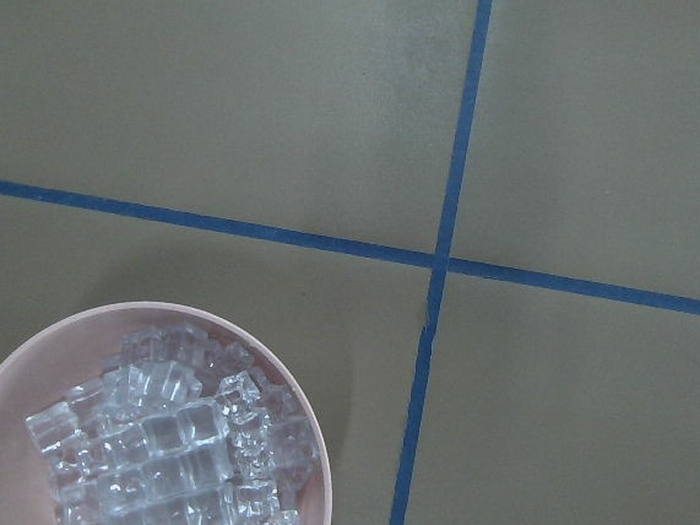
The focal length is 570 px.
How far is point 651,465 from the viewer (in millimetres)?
371

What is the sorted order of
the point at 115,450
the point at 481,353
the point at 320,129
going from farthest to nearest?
the point at 320,129, the point at 481,353, the point at 115,450

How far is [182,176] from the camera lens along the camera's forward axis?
41.1 cm

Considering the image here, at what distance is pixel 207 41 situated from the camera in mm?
423

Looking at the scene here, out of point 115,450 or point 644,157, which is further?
point 644,157

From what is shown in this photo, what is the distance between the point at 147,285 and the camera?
1.322 ft

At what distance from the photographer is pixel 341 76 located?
16.30 inches

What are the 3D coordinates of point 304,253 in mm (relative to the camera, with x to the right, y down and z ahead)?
(-32, -6, 400)

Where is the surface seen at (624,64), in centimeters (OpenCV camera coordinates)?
(19.7, -14.2, 40.4)

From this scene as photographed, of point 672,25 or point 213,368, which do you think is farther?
point 672,25

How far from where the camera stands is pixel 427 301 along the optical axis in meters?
0.391

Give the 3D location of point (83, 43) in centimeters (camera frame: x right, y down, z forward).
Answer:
(-19.7, -16.2, 42.8)

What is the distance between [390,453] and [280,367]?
5.06 inches

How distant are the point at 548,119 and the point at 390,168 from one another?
0.118 meters

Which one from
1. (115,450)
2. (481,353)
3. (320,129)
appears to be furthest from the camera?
(320,129)

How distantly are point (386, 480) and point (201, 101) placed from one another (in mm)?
298

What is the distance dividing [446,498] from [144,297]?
0.819 feet

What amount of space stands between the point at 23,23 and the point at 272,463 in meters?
0.371

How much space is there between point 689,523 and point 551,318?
161mm

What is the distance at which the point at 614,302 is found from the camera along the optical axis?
0.384 metres

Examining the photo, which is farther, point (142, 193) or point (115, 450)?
point (142, 193)

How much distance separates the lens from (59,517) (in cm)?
34.4

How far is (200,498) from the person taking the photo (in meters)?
0.327
